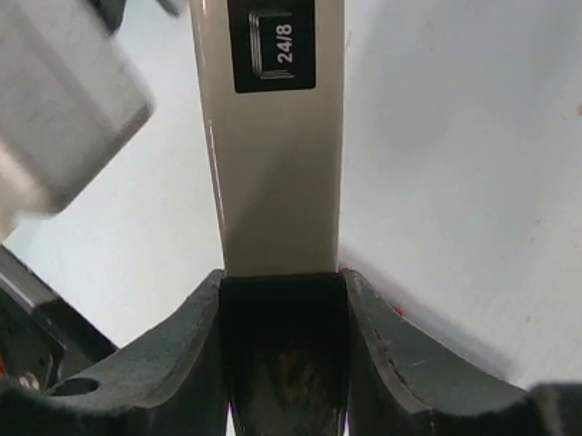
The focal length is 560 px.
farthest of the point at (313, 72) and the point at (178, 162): the point at (178, 162)
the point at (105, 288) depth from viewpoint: 371 mm
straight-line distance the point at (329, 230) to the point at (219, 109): 34 mm
